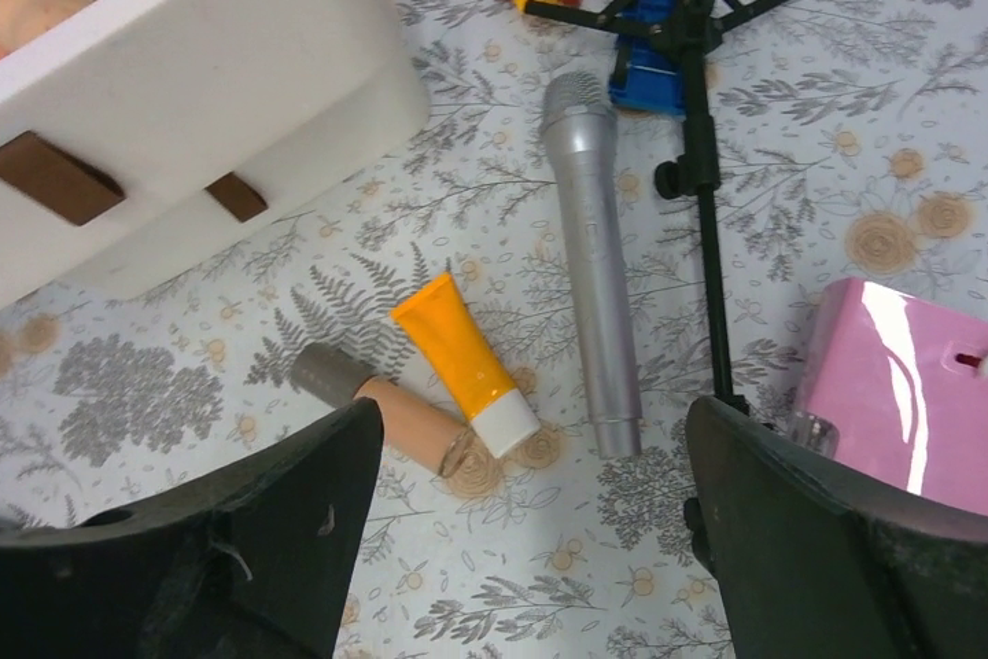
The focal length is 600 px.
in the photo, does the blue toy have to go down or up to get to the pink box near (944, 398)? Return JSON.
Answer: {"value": "down"}
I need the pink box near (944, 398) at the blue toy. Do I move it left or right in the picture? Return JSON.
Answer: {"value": "left"}
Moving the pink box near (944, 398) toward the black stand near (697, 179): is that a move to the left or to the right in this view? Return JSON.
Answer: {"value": "left"}
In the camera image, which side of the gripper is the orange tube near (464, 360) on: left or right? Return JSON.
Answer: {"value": "left"}
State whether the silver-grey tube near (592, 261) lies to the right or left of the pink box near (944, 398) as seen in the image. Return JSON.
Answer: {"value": "left"}
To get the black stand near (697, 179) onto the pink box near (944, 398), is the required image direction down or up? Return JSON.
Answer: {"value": "down"}
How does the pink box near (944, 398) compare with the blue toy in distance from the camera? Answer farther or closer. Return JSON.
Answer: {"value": "closer"}
